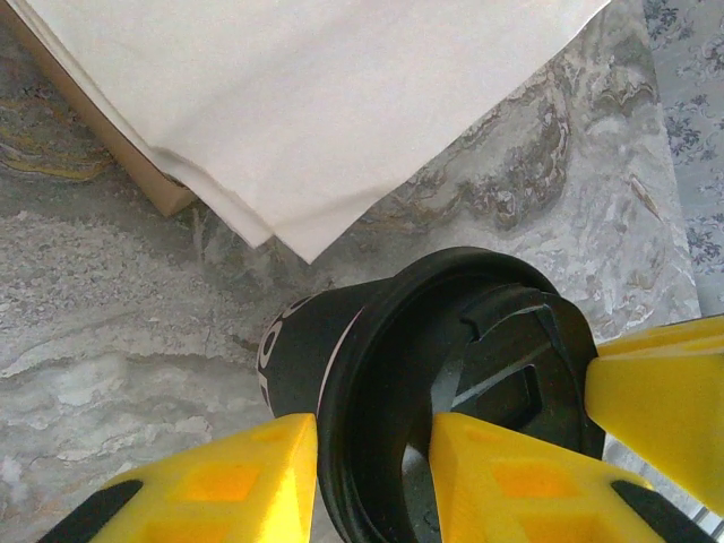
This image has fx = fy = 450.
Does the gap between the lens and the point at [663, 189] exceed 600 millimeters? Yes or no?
No
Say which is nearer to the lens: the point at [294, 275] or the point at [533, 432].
The point at [533, 432] is in front.
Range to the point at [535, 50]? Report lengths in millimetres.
167 millimeters or so.
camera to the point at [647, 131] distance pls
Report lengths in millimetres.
About 361 millimeters.
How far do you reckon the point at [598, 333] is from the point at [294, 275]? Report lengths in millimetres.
About 236 millimeters, straight-line.
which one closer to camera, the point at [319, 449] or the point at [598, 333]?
The point at [319, 449] is the nearer one.
